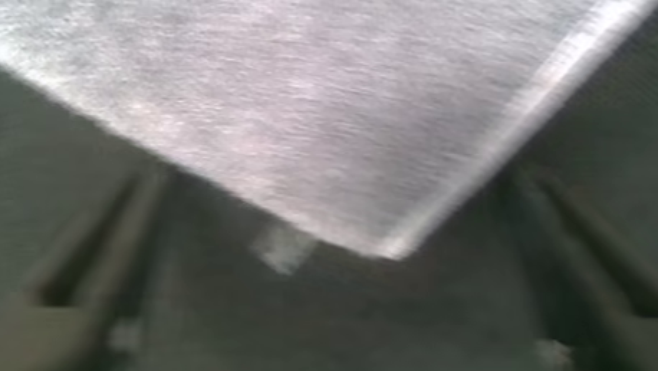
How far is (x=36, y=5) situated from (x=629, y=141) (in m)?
0.151

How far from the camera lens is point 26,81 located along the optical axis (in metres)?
0.106

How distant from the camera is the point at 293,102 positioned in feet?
0.368

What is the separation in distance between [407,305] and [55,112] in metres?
0.114

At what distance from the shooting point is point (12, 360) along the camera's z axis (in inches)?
2.58

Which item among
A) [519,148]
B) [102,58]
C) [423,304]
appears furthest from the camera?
[423,304]

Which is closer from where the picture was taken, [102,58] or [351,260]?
[102,58]

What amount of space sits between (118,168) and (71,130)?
0.015m

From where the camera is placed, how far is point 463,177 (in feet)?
0.408

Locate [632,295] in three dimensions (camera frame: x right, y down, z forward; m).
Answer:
(0.055, 0.020, 0.088)

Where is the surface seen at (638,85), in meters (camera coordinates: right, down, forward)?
(0.078, -0.025, 0.122)

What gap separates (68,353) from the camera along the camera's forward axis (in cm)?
6.8

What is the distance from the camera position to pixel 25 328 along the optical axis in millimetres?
70

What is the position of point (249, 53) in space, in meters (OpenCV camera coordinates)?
(-0.018, -0.030, 0.106)

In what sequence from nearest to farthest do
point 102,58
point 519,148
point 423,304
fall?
point 102,58 < point 519,148 < point 423,304

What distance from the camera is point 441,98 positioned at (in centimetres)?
11.4

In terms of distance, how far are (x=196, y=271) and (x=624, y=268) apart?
106 millimetres

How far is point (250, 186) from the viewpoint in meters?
0.121

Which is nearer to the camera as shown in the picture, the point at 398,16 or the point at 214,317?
the point at 398,16

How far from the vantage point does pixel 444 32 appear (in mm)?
108

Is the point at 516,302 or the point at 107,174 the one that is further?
the point at 516,302

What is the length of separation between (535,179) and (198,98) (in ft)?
0.273
